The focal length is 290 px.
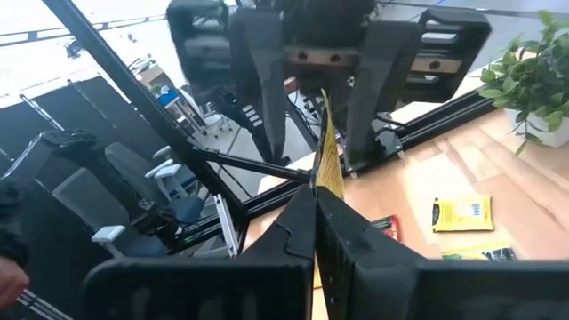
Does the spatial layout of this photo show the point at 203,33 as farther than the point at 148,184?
No

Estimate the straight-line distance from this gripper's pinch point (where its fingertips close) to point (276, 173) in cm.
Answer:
57.1

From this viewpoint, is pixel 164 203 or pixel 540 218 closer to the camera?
pixel 540 218

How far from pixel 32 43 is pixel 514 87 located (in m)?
3.947

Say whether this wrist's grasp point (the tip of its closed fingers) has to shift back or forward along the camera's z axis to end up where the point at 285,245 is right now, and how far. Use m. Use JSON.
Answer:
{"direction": "back", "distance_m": 0.043}

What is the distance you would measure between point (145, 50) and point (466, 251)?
518.8 cm

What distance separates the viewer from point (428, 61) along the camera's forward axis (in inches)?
7.10

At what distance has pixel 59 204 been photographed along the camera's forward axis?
1999mm

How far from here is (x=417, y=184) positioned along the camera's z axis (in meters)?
0.514

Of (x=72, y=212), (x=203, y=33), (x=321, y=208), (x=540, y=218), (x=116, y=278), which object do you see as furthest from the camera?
(x=72, y=212)

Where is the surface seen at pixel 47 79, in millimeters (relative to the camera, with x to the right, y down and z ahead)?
(-2321, -778, 2819)

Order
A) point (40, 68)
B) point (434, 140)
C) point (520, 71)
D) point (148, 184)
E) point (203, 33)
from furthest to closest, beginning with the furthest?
1. point (40, 68)
2. point (148, 184)
3. point (434, 140)
4. point (520, 71)
5. point (203, 33)

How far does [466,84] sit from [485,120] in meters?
0.171

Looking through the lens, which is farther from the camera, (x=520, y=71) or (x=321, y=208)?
(x=520, y=71)

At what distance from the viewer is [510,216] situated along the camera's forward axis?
1.228 ft

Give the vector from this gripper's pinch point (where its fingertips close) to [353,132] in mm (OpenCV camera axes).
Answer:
(26, -32, 39)

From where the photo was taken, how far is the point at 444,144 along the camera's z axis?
558 mm

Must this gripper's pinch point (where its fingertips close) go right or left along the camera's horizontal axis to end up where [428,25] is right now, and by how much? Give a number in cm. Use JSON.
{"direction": "right", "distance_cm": 7.3}

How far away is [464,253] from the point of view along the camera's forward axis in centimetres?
36.8

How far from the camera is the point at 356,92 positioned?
0.150 m

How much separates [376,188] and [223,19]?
1.568 feet

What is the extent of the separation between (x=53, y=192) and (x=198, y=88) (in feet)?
7.220

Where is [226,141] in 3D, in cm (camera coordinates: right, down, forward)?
(-92.8, -27.5, 471.9)

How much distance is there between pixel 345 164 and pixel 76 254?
221.7 cm

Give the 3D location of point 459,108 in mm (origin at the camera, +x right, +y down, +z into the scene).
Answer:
(364, -103, 594)

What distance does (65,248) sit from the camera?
1989mm

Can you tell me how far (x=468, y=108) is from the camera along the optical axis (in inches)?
22.66
